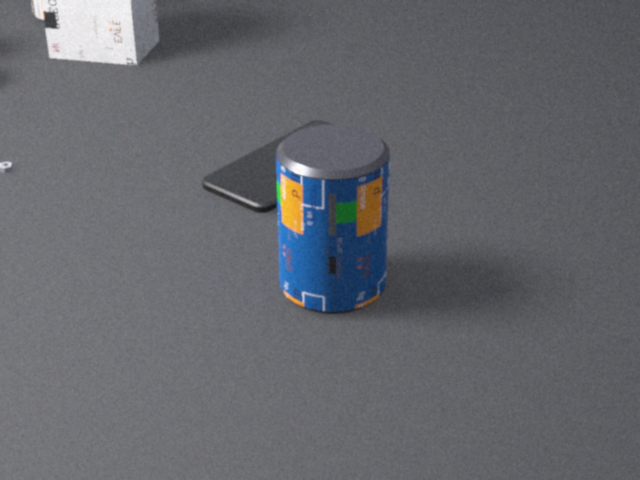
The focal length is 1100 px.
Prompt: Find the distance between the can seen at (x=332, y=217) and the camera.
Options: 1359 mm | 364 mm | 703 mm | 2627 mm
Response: 703 mm

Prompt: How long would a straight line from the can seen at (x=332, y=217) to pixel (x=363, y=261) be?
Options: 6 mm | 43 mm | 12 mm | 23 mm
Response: 43 mm

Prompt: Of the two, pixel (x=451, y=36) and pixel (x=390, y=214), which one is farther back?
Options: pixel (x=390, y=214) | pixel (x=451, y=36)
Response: pixel (x=451, y=36)

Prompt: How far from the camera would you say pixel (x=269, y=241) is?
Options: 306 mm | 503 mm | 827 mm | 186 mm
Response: 827 mm

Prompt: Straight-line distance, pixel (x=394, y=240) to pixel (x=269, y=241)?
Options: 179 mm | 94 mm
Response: 94 mm

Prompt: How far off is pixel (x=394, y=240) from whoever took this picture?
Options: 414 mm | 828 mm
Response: 828 mm

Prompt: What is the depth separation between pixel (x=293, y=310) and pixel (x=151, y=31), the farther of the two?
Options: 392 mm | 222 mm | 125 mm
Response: 392 mm

